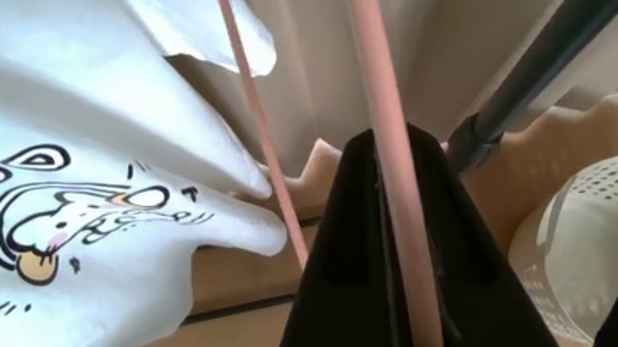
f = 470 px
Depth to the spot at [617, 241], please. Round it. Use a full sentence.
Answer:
The spot at [617, 241] is at a depth of 106cm.
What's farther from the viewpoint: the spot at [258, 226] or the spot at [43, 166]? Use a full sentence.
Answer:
Depth comparison of the spot at [258, 226] and the spot at [43, 166]: the farther is the spot at [258, 226].
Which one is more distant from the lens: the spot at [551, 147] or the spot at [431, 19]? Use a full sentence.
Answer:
As for the spot at [551, 147] and the spot at [431, 19], the farther away is the spot at [551, 147].
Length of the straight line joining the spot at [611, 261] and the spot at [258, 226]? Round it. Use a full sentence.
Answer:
The Euclidean distance from the spot at [611, 261] to the spot at [258, 226] measures 91cm.
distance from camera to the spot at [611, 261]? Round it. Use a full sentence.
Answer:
Relative to the camera, the spot at [611, 261] sits at a depth of 106cm.
